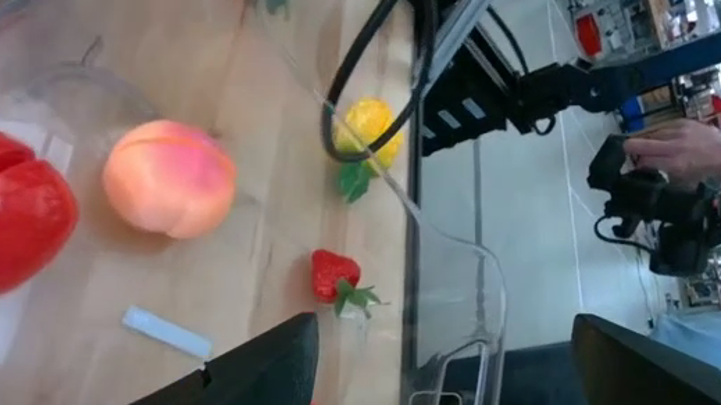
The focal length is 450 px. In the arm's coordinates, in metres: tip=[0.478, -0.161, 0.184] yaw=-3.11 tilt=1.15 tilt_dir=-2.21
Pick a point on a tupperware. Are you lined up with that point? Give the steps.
Tupperware: at (453, 300)
Spot straight below the gripper: (128, 393)
Offset right in the picture: about 0.266 m
Offset up in the picture: about 0.119 m
Picture right, in the arm's axes = (cos(yaw), sin(yaw)) = (cos(-3.11), sin(-3.11)) = (-1.000, -0.032)
Picture up, in the arm's axes = (-sin(yaw), cos(yaw)) = (0.032, -1.000)
Move = offset right * picture right + offset up * picture up = 0.266 * (-1.000, -0.032) + 0.119 * (0.032, -1.000) = (-0.262, -0.128) m
Target = tip + move = (0.478, -0.161) + (-0.262, -0.128) = (0.216, -0.289) m
Length of the move = sqrt((-0.262)^2 + (-0.128)^2) = 0.292 m
Lined up (within 0.02 m)? 0.292 >= 0.02, so no
